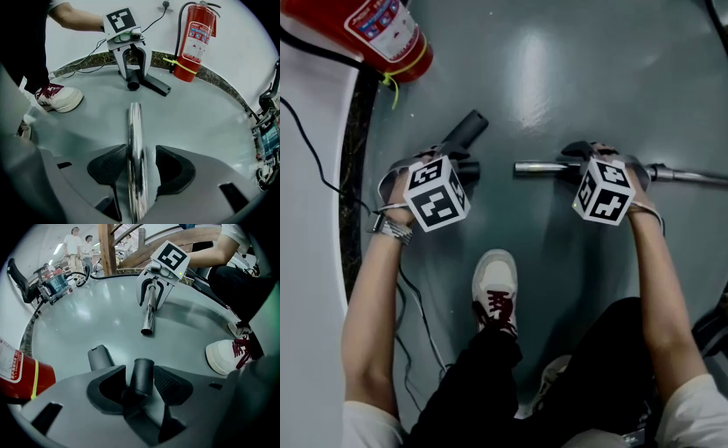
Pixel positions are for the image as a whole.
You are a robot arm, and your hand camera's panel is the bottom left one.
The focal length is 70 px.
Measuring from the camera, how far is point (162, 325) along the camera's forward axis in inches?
8.30

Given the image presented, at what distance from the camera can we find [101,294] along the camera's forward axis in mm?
360

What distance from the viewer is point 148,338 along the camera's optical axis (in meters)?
0.183

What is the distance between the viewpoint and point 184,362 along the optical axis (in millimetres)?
144

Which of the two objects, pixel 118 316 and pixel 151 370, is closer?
pixel 151 370

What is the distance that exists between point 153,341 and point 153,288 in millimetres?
341

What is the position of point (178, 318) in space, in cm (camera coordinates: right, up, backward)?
(15.1, 6.6, -23.7)

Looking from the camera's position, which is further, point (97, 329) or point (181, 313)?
point (181, 313)

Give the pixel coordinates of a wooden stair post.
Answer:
[107, 245]

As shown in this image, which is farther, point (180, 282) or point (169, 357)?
point (180, 282)

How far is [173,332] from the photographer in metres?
0.196

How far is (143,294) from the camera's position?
206mm

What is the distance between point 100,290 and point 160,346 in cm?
57.0

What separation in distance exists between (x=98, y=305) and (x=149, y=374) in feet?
1.168

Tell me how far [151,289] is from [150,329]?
0.960 feet

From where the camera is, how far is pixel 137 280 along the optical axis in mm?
173

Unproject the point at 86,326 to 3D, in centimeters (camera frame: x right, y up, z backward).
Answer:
(-19.4, 3.0, -20.3)

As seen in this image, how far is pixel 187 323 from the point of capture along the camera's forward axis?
0.728 feet
